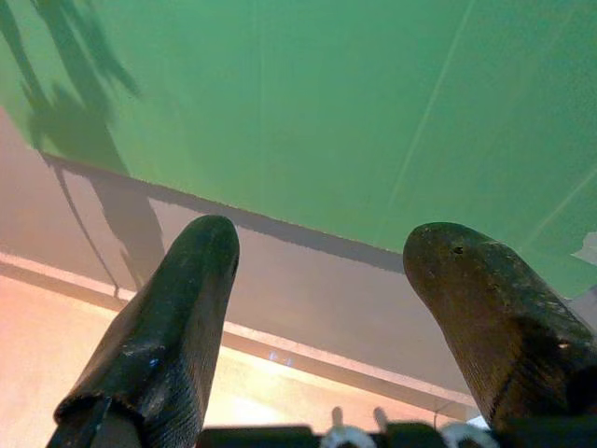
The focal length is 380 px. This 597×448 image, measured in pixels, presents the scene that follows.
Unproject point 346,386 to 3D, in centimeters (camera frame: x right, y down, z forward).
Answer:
(9.3, 32.6, 73.7)

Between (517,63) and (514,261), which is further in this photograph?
(517,63)

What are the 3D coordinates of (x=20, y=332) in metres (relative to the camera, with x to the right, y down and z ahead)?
(-0.568, 0.230, 0.769)

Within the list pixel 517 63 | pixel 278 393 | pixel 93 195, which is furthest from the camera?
pixel 278 393

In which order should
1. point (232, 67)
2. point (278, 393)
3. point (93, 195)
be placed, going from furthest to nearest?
point (278, 393), point (93, 195), point (232, 67)

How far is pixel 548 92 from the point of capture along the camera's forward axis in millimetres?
214

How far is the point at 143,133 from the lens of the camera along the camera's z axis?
34.3 centimetres

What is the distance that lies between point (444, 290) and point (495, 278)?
17 mm

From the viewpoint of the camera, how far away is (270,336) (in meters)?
0.715

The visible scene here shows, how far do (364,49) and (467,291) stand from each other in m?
0.192

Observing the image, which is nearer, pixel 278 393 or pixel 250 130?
pixel 250 130

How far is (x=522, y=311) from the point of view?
6.1 cm

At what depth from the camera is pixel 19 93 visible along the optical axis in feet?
1.168

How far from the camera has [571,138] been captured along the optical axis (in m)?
0.229

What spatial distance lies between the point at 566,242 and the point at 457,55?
0.571ft

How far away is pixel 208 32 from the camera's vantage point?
24.8cm

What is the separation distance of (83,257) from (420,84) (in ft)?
2.195

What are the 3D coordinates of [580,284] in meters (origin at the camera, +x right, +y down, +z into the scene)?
(0.236, 0.054, 0.315)

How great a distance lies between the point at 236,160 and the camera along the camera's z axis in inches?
13.00

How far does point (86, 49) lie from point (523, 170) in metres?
0.332

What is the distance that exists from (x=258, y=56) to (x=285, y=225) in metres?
0.180

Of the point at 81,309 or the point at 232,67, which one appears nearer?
the point at 232,67

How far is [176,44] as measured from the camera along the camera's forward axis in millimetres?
262
